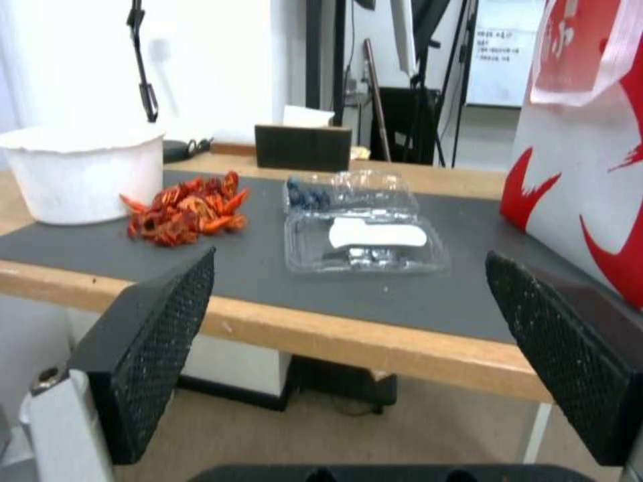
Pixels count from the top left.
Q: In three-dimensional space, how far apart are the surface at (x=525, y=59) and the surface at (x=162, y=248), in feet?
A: 8.7 ft
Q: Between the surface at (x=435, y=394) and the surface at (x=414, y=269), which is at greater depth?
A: The surface at (x=435, y=394)
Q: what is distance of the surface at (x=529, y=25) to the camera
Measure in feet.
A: 7.3 ft
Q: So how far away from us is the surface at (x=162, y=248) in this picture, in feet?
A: 1.4 ft
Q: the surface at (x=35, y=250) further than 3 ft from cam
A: Nope
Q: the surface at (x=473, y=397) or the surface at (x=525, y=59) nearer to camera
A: The surface at (x=473, y=397)
